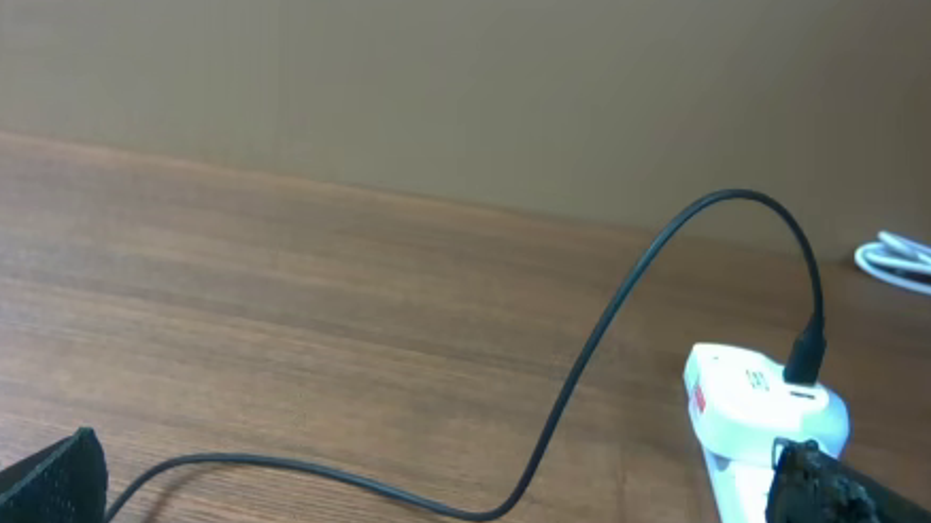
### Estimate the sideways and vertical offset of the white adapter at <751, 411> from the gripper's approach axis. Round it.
The gripper should go 14 centimeters right and 14 centimeters down.

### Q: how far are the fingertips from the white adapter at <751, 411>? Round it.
Estimated at 28 centimeters.

